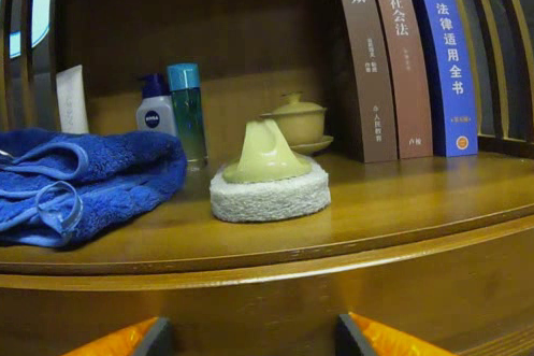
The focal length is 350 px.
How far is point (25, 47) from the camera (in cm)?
34.6
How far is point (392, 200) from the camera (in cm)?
20.2
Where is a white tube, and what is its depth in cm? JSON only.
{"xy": [70, 77], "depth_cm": 39.3}
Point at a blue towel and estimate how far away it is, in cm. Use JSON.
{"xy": [56, 185], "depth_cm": 19.2}
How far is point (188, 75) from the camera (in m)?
0.384
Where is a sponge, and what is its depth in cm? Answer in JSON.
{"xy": [261, 201], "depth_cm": 19.2}
